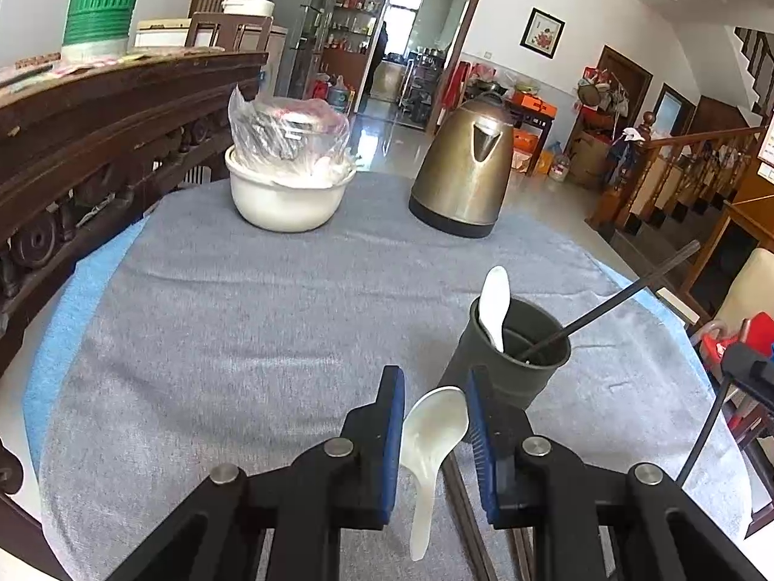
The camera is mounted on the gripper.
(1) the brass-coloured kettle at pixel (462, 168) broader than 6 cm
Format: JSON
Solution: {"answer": true}
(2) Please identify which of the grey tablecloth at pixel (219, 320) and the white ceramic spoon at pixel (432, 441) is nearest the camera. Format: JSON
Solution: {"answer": "white ceramic spoon"}
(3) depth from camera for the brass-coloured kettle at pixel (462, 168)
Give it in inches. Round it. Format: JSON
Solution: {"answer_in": 22}
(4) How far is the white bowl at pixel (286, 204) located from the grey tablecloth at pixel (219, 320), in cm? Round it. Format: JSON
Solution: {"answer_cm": 17}
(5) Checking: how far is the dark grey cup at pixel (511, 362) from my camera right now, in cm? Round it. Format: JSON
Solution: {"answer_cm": 23}
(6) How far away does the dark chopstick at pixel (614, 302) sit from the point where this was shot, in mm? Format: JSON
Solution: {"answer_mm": 252}
